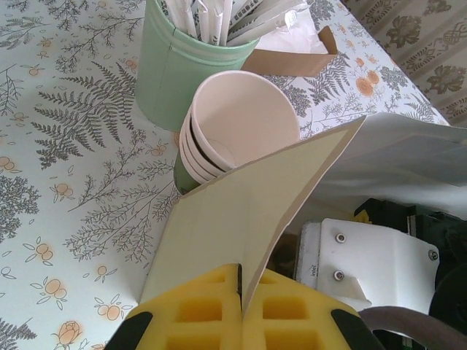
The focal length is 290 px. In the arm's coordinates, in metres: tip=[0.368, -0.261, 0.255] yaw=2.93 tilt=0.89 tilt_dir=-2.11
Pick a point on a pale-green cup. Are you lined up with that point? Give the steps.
Pale-green cup: pixel (176, 61)
Going straight down, the gripper lands at: (157, 285)
Offset right in the picture: about -0.016 m, ignoring height (the point only appears right of the landing spot because of the viewpoint)
Offset up in the picture: about 0.180 m
Picture right, in the arm's axes = (cos(yaw), sin(yaw)) = (cos(2.93), sin(2.93)) = (-0.978, 0.210)
Picture up, in the arm's axes = (-sin(yaw), cos(yaw)) = (-0.210, -0.978)
Move = offset right * picture right + offset up * picture up = -0.016 * (-0.978, 0.210) + 0.180 * (-0.210, -0.978) = (-0.022, -0.179) m
Target = tip + move = (0.368, -0.261) + (-0.022, -0.179) = (0.346, -0.440) m
Length of the move = sqrt((-0.022)^2 + (-0.179)^2) = 0.180 m
Lined up (within 0.02 m)? 0.180 >= 0.02, so no
